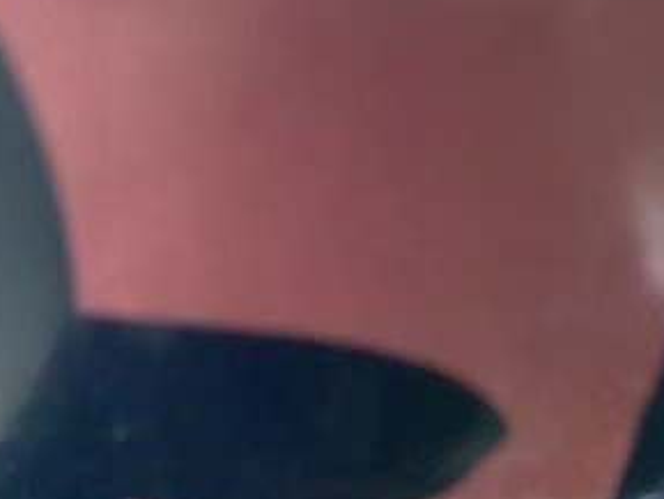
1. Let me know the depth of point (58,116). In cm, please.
It's roughly 3.8 cm from the lens.
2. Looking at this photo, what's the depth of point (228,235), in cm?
The depth is 4.0 cm.
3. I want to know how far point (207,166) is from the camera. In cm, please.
Looks like 3.9 cm.
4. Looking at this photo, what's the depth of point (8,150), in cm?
It's 4.0 cm away.
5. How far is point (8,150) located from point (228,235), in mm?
About 11 mm apart.
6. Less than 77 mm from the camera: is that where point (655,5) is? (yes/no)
Yes.
